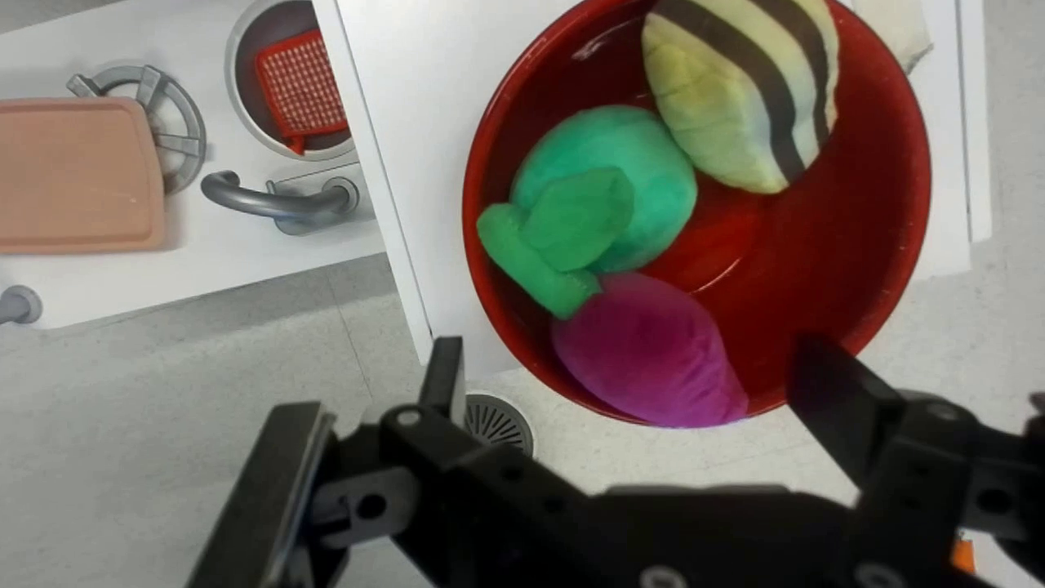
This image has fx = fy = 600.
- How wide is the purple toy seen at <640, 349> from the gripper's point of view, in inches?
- ~1.8 inches
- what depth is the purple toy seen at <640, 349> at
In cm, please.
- ~18.9 centimetres
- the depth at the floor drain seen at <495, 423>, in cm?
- ~120.3 centimetres
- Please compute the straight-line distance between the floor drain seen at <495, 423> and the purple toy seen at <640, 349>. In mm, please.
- ~1047 millimetres
